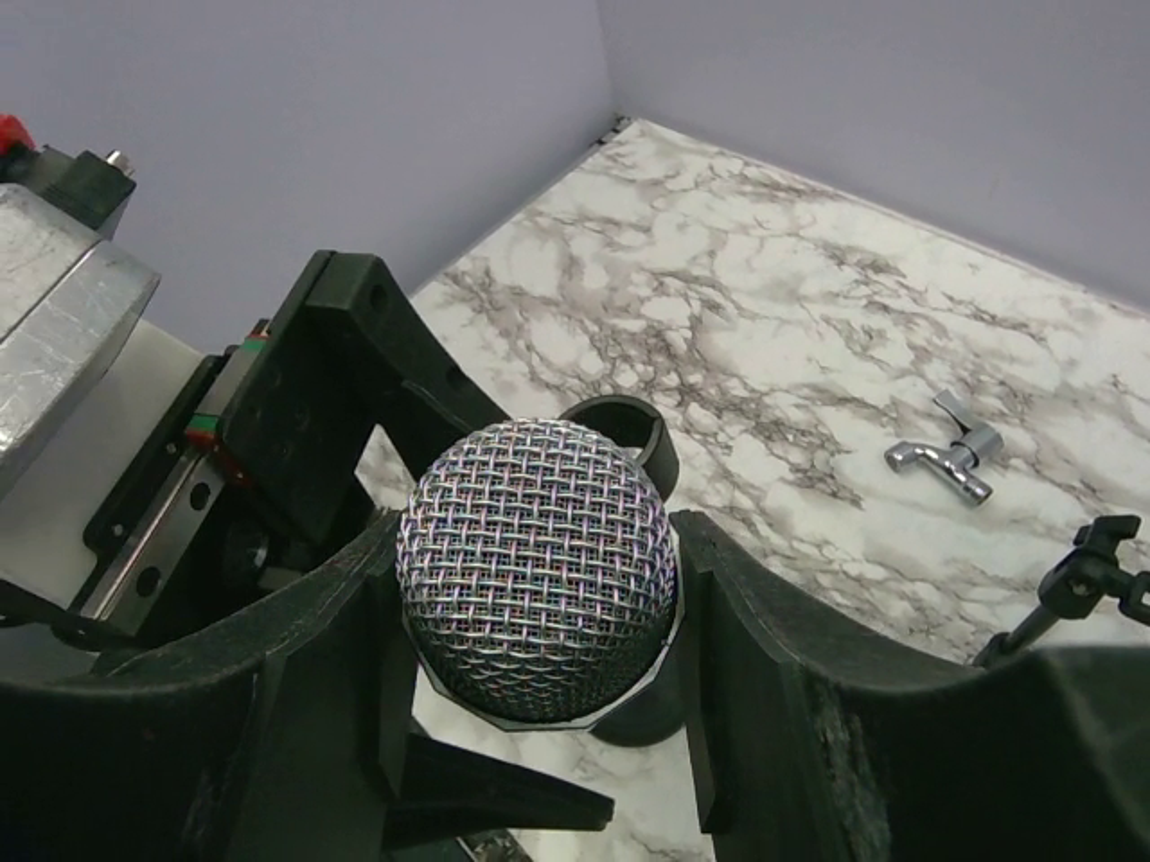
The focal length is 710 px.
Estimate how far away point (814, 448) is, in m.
0.634
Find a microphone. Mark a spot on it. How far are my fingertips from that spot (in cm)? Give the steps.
Where the fingertips would meet: pixel (550, 528), depth: about 14.9 cm
Microphone: pixel (536, 564), depth: about 10.4 cm
Ahead = object depth - fingertip depth = 10.4 - 14.9 = -4.5 cm
Right of the fingertips: about 0.0 cm
Down from the fingertips: about -0.1 cm
Total distance = sqrt(ahead^2 + right^2 + down^2) = sqrt((-4.5)^2 + 0.0^2 + (-0.1)^2) = 4.5 cm
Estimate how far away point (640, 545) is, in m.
0.111
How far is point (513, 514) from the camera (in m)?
0.106
